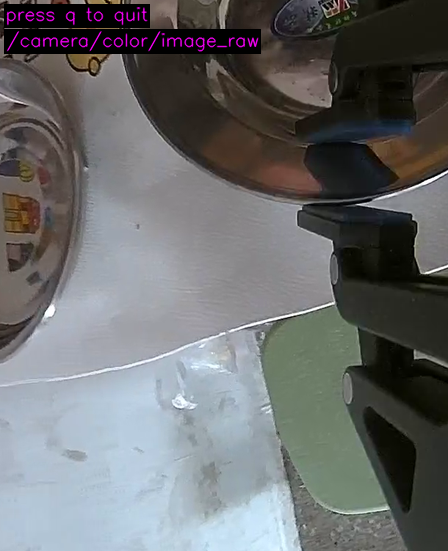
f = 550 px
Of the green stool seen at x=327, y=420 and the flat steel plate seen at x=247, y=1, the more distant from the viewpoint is the green stool.
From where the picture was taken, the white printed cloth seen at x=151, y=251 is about 238 millimetres away.
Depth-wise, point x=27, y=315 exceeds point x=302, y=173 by 95 millimetres.
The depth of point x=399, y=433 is 88 millimetres.
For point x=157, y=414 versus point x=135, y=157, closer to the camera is point x=135, y=157.
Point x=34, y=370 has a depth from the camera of 281 millimetres.
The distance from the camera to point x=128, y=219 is 246 millimetres.
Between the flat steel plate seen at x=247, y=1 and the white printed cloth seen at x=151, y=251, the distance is 113 millimetres.
